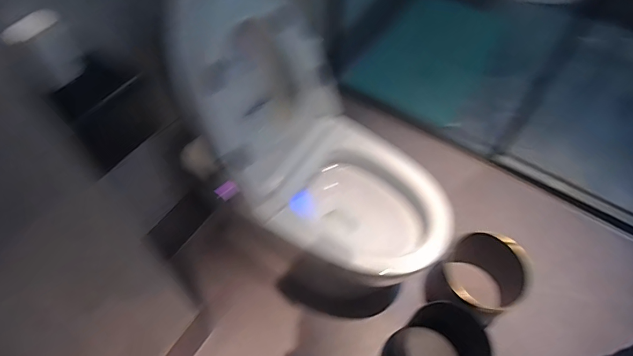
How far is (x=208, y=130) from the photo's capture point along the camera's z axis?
929mm

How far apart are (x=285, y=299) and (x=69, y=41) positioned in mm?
966

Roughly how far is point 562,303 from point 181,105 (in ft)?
4.184

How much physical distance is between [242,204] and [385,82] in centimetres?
97.4

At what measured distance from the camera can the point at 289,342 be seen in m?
1.365

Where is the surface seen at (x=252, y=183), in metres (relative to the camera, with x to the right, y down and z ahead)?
(-0.156, 0.014, 1.053)

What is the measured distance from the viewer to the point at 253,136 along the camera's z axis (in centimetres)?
103.9

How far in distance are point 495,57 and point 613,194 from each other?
708mm

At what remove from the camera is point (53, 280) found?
111.5 cm

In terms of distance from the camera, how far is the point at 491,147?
1.743m

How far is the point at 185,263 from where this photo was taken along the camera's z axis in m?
1.320

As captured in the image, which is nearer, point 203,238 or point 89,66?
point 89,66

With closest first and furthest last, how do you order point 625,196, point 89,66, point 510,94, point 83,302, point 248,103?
point 89,66, point 248,103, point 83,302, point 625,196, point 510,94

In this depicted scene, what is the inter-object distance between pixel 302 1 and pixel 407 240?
0.693 metres

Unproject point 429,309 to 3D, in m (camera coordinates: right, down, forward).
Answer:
(0.318, 0.370, 1.203)

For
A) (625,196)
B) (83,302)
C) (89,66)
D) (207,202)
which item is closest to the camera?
(89,66)

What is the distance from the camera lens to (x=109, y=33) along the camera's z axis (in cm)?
73.3

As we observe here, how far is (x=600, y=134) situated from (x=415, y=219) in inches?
40.59

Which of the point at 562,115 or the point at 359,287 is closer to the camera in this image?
the point at 359,287

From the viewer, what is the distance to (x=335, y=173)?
125.1cm

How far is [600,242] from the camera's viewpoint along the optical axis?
1.463 meters

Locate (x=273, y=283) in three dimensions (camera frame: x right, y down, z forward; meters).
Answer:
(-0.137, 0.339, 1.377)

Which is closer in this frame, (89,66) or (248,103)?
(89,66)
